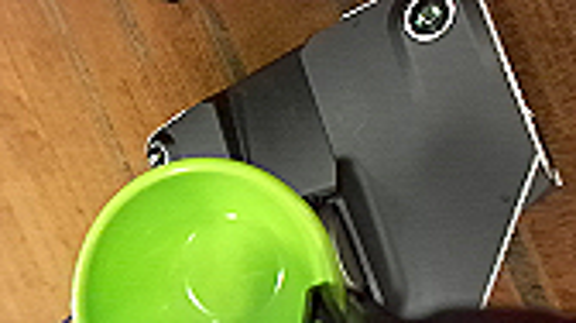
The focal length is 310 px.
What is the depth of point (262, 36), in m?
0.773
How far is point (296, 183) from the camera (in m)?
0.519
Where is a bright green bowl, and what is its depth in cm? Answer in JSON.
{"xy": [200, 249], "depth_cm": 16.5}
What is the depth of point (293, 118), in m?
0.520
